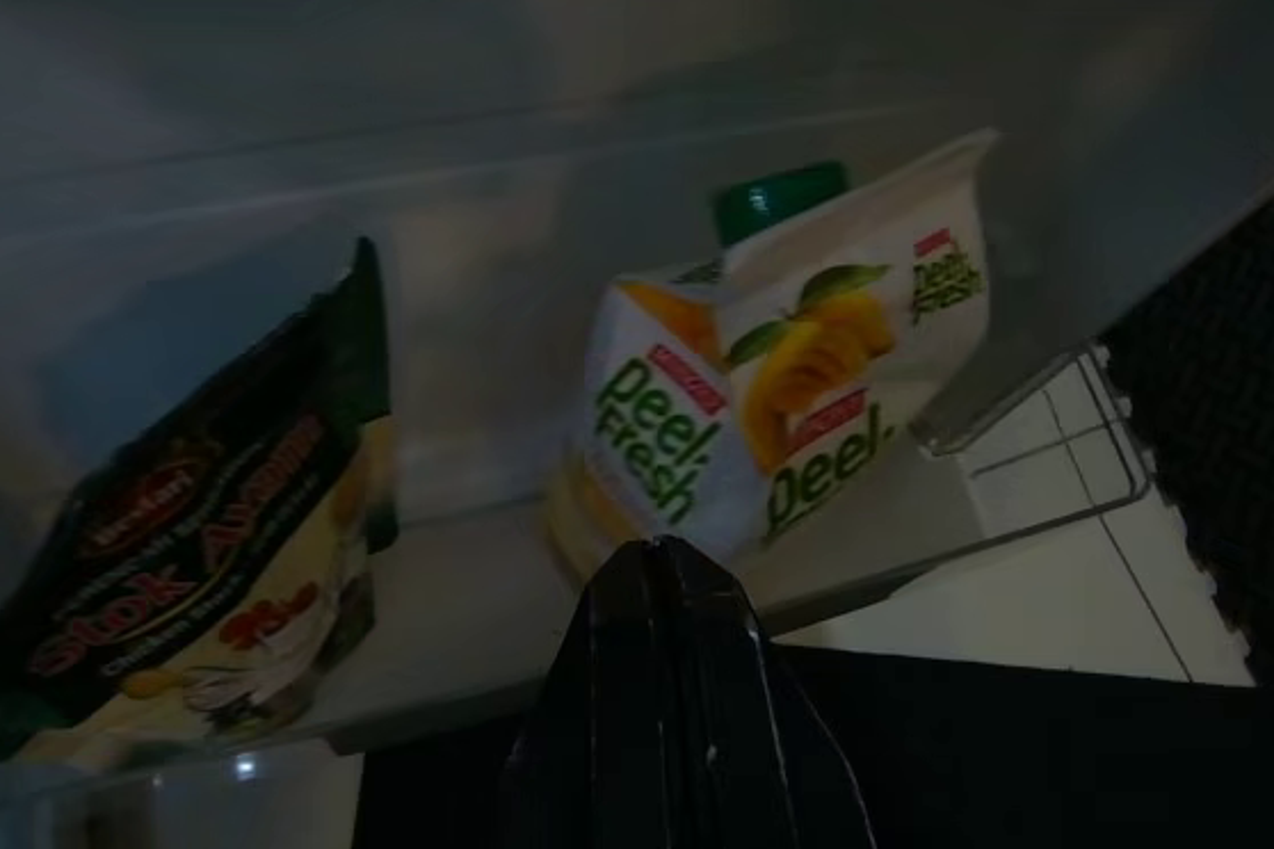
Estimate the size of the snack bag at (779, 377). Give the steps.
Physical size ≈ 12.2 cm
Edge pixels: (562, 467), (987, 292)
Size in the image = sqrt((987 - 562)^2 + (467 - 292)^2) = 460 px
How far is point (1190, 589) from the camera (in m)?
0.791
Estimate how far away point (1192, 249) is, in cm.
30.1
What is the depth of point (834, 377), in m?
0.203
